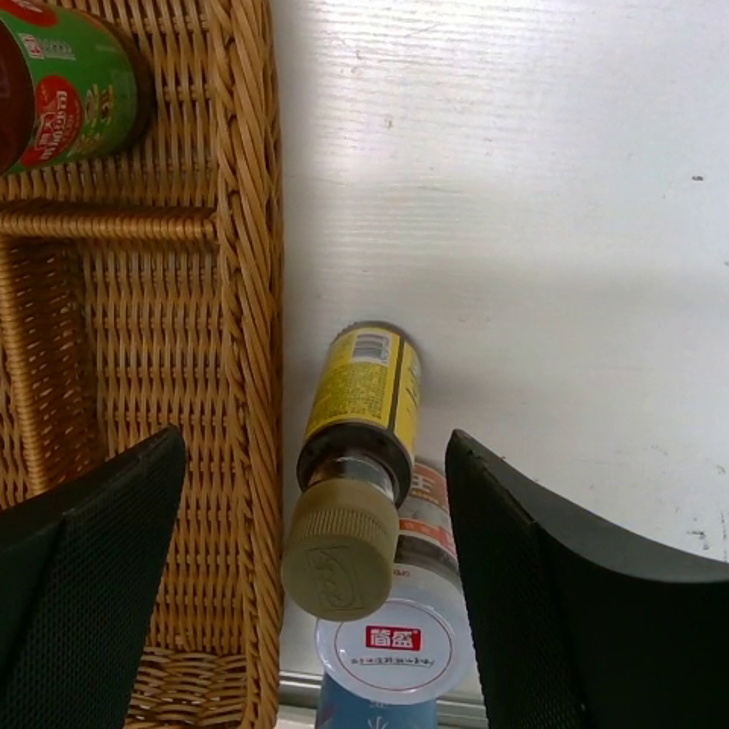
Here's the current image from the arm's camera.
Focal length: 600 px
Q1. How far must the arm move sideways so the gripper is aligned with the stray jar at column 357, row 451?
A1. 1.2 centimetres to the right

Q2. How far should I advance the hand so its fingertips are level with the wicker tray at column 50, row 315?
A2. 9.9 centimetres

Q3. whats the distance to the pale lid at column 340, row 547 from the gripper fingers
A3. 2.7 centimetres

Q4. how much further does the gripper need to advance to be level with the stray jar at column 357, row 451
A4. 1.1 centimetres

